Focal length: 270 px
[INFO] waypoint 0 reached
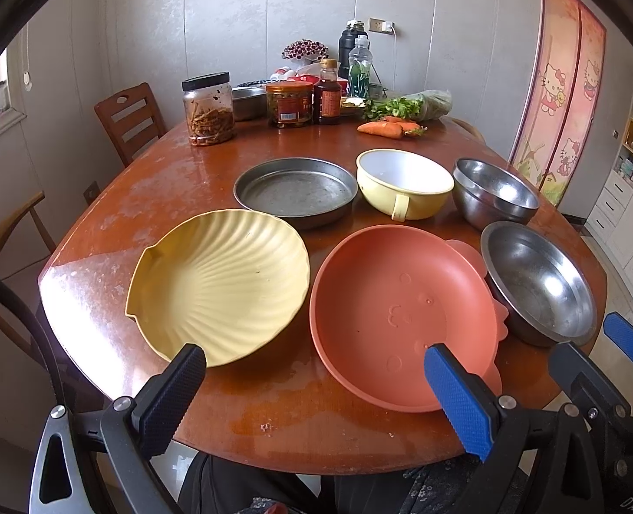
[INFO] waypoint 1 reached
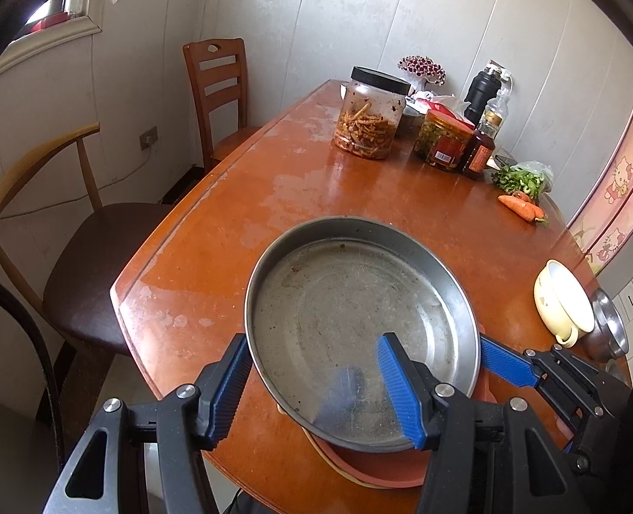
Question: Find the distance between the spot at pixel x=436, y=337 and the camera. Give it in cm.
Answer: Roughly 15.0 centimeters

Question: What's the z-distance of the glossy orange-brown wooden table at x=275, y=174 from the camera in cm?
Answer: Roughly 31.2 centimeters

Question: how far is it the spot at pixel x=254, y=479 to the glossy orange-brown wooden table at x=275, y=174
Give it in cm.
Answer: Roughly 30.4 centimeters

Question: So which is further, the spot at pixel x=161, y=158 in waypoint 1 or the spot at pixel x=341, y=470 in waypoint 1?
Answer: The spot at pixel x=161, y=158 in waypoint 1

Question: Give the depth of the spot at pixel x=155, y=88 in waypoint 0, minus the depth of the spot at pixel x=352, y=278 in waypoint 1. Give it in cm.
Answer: 80.3 centimeters

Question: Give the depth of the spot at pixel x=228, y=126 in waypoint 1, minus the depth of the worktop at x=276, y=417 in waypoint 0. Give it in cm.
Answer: 107.0 centimeters

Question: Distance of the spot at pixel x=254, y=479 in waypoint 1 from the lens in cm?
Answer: Roughly 10.6 centimeters

